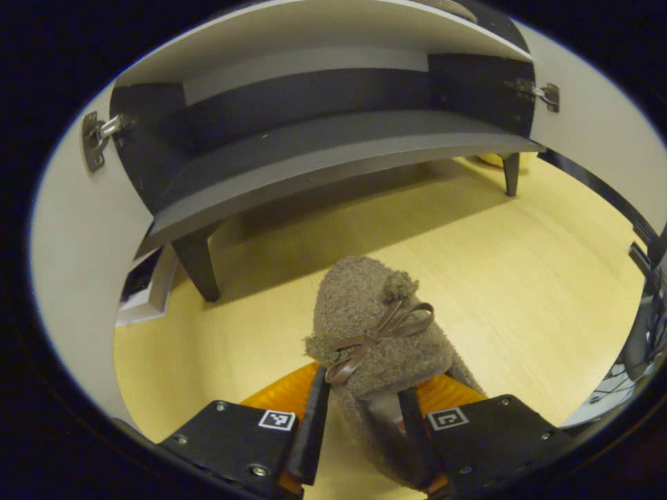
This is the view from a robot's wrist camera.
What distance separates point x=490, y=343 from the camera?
13.7 cm.

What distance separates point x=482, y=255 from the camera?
20.3 cm.

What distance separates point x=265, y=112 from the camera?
28.9 cm.

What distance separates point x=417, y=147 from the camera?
15.1 cm.

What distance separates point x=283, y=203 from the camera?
34.4 cm.

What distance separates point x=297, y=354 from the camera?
17.2 cm.

